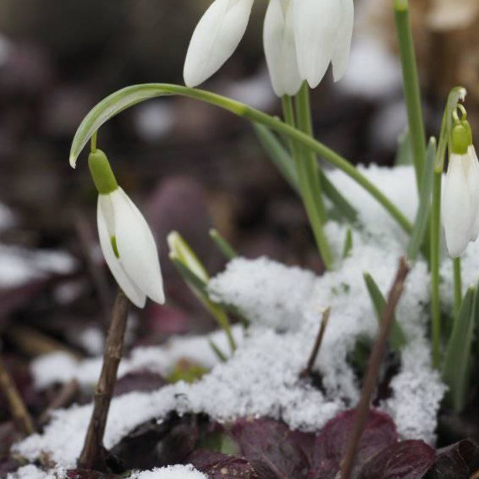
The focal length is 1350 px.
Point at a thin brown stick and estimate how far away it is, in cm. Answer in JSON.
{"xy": [356, 434], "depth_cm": 18.6}
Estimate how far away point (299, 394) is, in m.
0.24
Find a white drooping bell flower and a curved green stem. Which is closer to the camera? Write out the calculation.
White drooping bell flower: pixel (323, 0), depth ≈ 19.8 cm
Curved green stem: pixel (235, 109), depth ≈ 21.8 cm
Comparison: 19.8 < 21.8
Closer: white drooping bell flower
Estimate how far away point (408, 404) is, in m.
0.24
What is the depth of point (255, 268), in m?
0.26
